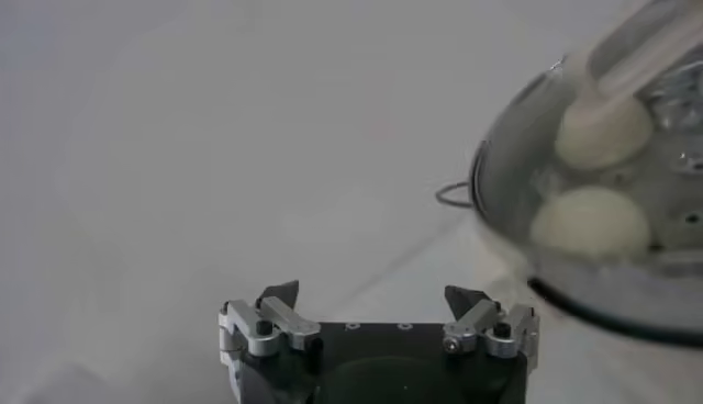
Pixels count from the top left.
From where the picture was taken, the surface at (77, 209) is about 653 millimeters away.
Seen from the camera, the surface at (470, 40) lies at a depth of 540 millimeters.
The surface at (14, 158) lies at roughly 608 millimeters from the camera.
